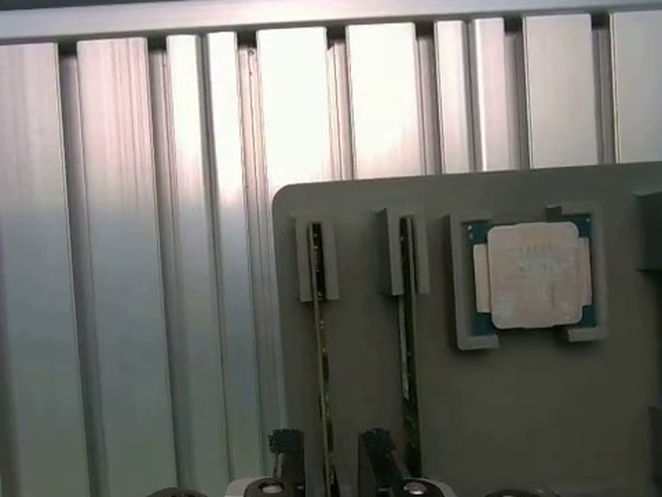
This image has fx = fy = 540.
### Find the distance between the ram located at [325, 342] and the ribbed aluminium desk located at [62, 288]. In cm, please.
It's about 12.0 cm.

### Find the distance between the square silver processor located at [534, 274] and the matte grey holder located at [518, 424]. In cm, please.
It's about 6.7 cm.

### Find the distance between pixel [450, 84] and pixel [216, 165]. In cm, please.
It's about 11.2 cm.

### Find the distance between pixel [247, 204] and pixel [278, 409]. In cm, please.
It's about 9.3 cm.

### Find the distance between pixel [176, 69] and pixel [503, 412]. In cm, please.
It's about 21.0 cm.

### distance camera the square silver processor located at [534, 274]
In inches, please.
9.0 in.

